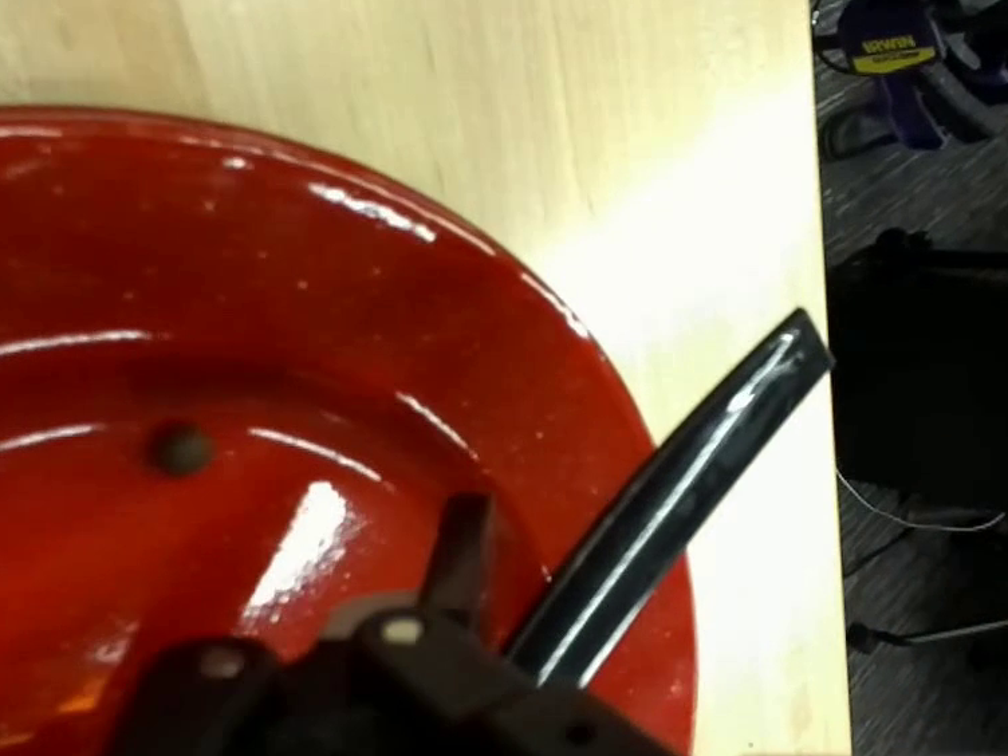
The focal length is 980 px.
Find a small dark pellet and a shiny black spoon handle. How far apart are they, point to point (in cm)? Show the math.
Small dark pellet: at (180, 449), depth ≈ 16.9 cm
Shiny black spoon handle: at (669, 519), depth ≈ 16.1 cm
Difference in the image plane ≈ 8.4 cm
Depth difference = 16.9 − 16.1 = 0.8 cm
Total distance = √(difference in the image plane² + depth difference²) = √(8.4² + 0.8²) = 8.4 cm
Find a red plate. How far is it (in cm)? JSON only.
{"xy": [133, 254], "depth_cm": 14.5}
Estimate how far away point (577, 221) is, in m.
0.228
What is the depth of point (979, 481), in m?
1.962
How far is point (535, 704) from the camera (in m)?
0.093
